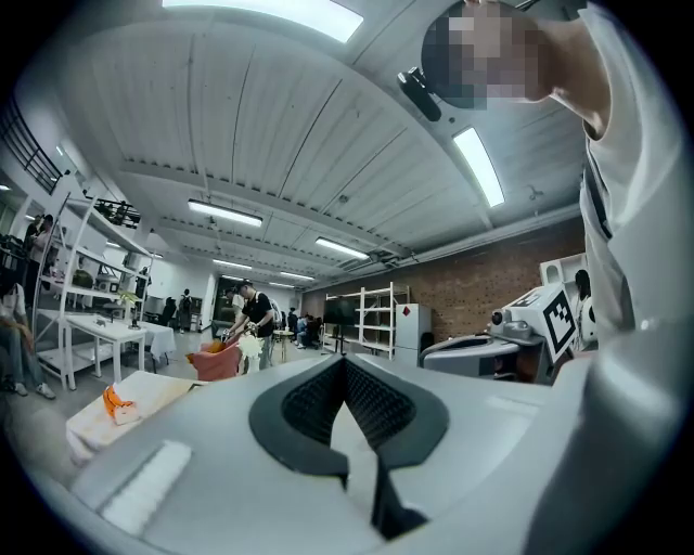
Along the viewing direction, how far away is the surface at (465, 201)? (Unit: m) about 2.095 m
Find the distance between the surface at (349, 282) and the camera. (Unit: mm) about 6004 mm
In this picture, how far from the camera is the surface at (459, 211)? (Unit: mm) about 2374 mm
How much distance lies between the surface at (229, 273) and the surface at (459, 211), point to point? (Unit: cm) about 713.7 cm
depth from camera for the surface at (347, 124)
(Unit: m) about 1.286 m
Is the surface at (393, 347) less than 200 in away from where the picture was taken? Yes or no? yes
